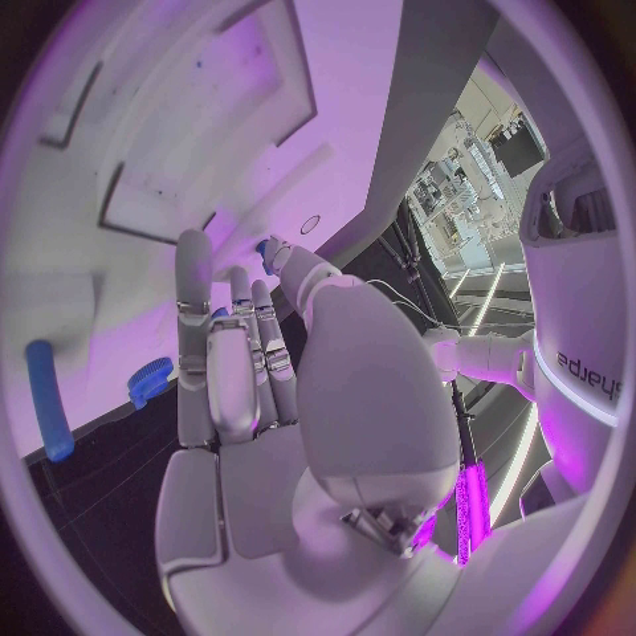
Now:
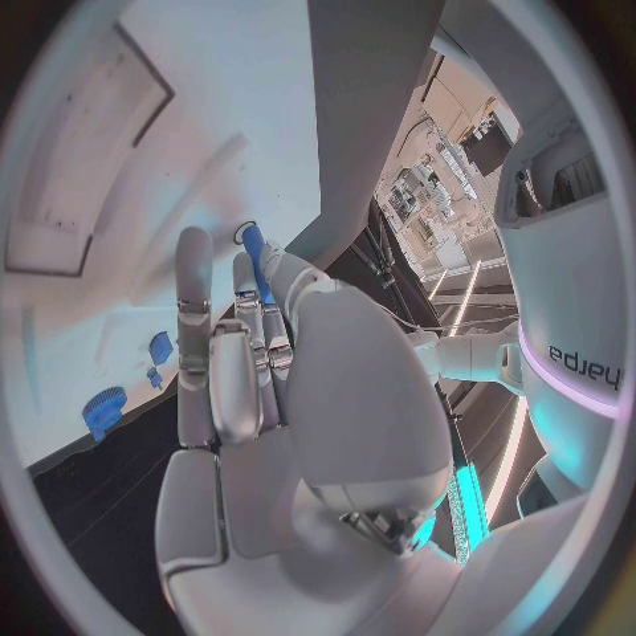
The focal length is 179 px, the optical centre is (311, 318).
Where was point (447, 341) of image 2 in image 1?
[467, 340]
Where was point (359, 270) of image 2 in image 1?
[386, 263]
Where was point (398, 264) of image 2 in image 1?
[422, 259]
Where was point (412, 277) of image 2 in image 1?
[435, 273]
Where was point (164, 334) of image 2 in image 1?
[223, 309]
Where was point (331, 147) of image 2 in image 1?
[385, 156]
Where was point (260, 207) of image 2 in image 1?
[324, 203]
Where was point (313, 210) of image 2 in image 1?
[359, 206]
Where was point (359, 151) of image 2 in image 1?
[404, 157]
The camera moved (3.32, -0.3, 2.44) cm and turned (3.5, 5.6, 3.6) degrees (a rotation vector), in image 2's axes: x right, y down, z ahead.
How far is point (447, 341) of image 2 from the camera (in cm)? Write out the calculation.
Same point in image 1: (467, 340)
Lens distortion: too large to triangulate
Depth by eye ≈ 37.7 cm
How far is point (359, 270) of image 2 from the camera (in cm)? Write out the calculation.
Same point in image 1: (386, 263)
Lens distortion: too large to triangulate
Depth by eye ≈ 68.8 cm
